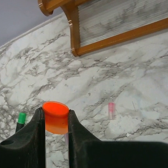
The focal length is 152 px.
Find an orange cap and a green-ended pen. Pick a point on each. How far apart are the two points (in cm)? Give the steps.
Orange cap: pixel (56, 116), depth ≈ 13.3 cm
Green-ended pen: pixel (21, 119), depth ≈ 49.6 cm
Offset across the image ≈ 14.5 cm
Depth offset = 49.6 - 13.3 = 36.3 cm
Straight-line distance = sqrt(offset across the image^2 + depth offset^2) = sqrt(14.5^2 + 36.3^2) = 39.1 cm
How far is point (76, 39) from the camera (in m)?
0.429
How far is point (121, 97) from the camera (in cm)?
35.1
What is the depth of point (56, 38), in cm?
50.6
